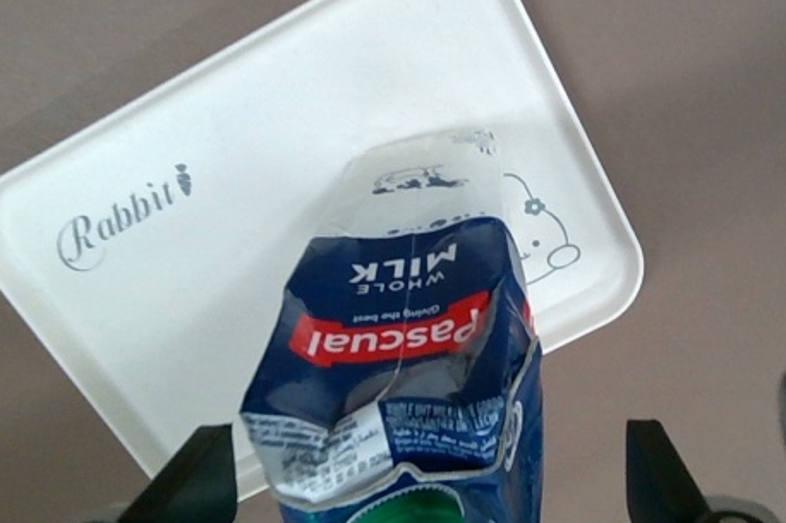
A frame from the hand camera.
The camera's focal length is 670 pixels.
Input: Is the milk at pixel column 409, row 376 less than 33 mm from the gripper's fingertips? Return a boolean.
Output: true
